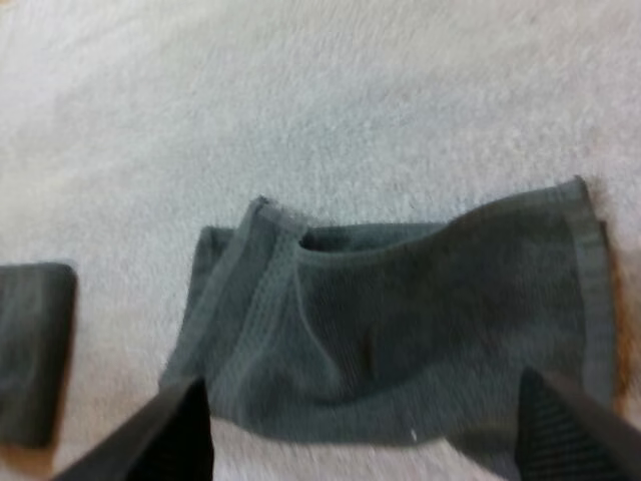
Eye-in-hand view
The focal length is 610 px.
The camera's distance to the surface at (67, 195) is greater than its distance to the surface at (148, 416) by 20 inches.
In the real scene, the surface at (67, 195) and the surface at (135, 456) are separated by 22 inches, point to point.
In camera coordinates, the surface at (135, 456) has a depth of 3 inches.
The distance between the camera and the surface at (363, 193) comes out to 15 inches.
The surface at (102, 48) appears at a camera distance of 24 inches.
